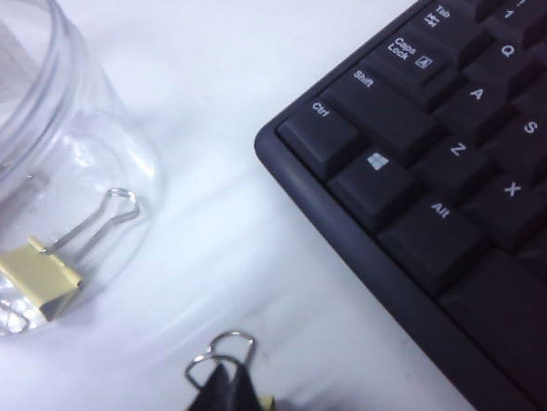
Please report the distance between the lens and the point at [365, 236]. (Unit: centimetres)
12.5

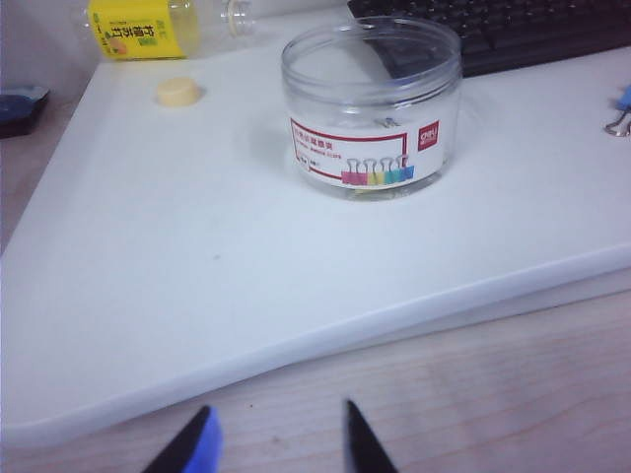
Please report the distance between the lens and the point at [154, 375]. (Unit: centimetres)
18.5

